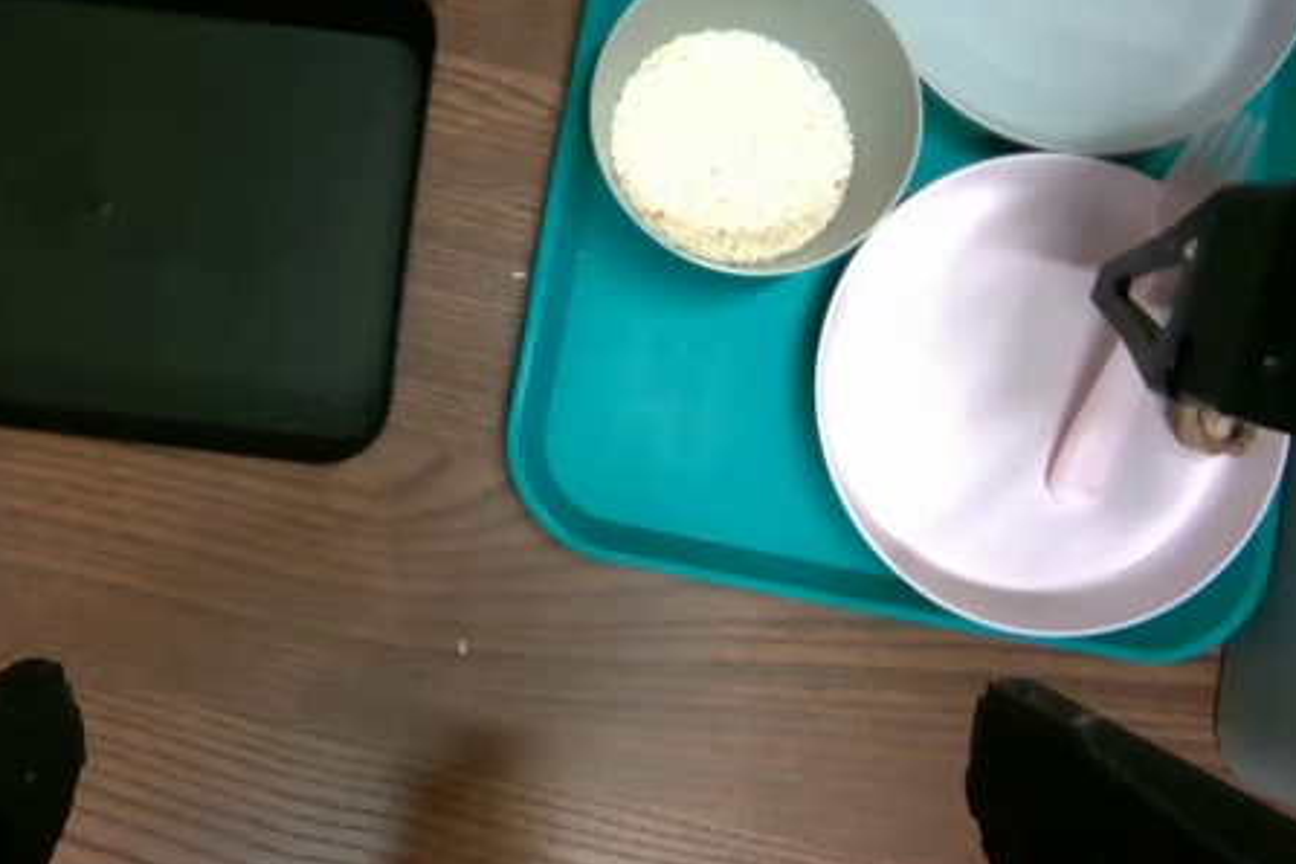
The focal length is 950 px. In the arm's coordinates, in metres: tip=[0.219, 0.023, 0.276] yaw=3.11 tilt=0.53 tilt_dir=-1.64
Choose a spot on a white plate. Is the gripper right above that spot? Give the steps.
White plate: pixel (966, 334)
Going straight down, the gripper lands at: (509, 513)
Gap right in the picture ~ 0.184 m
Gap up in the picture ~ 0.073 m
Picture right, in the arm's axes = (cos(yaw), sin(yaw)) = (cos(3.11), sin(3.11)) = (-1.000, 0.032)
Picture up, in the arm's axes = (-sin(yaw), cos(yaw)) = (-0.032, -1.000)
Move = gap right * picture right + gap up * picture up = 0.184 * (-1.000, 0.032) + 0.073 * (-0.032, -1.000) = (-0.186, -0.067) m
Goal = tip + move = (0.219, 0.023) + (-0.186, -0.067) = (0.033, -0.044) m
Length of the move = sqrt((-0.186)**2 + (-0.067)**2) = 0.198 m
Lined up (within 0.02 m)? 0.198 >= 0.02, so no
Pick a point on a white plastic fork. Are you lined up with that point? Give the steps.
White plastic fork: pixel (1216, 155)
Going straight down, the gripper lands at: (509, 513)
Gap right in the picture ~ 0.286 m
Gap up in the picture ~ 0.146 m
Picture right, in the arm's axes = (cos(yaw), sin(yaw)) = (cos(3.11), sin(3.11)) = (-1.000, 0.032)
Picture up, in the arm's axes = (-sin(yaw), cos(yaw)) = (-0.032, -1.000)
Move = gap right * picture right + gap up * picture up = 0.286 * (-1.000, 0.032) + 0.146 * (-0.032, -1.000) = (-0.291, -0.137) m
Goal = tip + move = (0.219, 0.023) + (-0.291, -0.137) = (-0.072, -0.114) m
Length of the move = sqrt((-0.291)**2 + (-0.137)**2) = 0.322 m
Lined up (within 0.02 m)? 0.322 >= 0.02, so no
